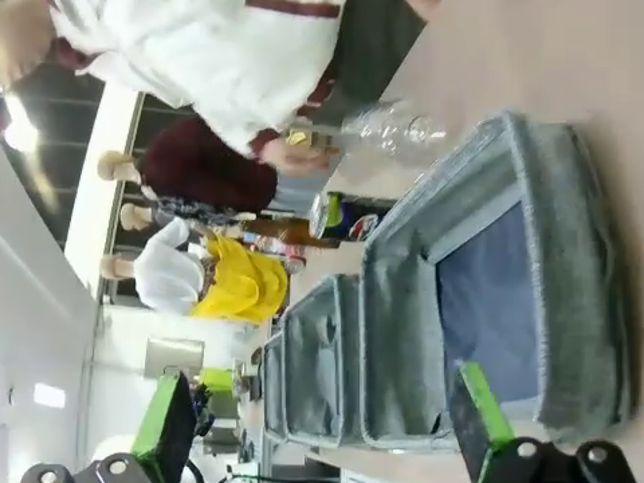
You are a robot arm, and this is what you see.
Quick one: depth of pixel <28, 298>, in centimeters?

Its depth is about 340.9 centimeters.

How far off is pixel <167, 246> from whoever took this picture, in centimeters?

It's 268.2 centimeters away.

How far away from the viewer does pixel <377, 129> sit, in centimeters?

Maybe 58.7 centimeters.

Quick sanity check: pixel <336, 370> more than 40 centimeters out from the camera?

yes

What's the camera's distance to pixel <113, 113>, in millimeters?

About 3868 millimeters.

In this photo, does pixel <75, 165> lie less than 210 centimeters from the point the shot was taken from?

no

